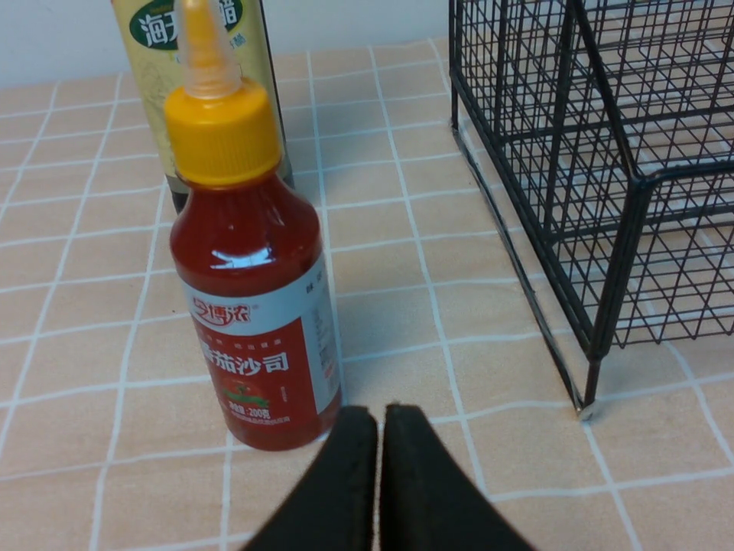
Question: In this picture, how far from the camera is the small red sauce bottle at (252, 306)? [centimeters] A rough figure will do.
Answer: 21 centimeters.

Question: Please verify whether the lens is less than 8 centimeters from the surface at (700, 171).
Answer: No.

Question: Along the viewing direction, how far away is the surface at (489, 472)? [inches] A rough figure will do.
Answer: 10 inches.

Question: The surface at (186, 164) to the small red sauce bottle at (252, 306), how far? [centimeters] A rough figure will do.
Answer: 5 centimeters.

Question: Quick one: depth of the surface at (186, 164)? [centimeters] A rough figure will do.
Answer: 19 centimeters.

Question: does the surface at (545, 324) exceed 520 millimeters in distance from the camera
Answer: No.

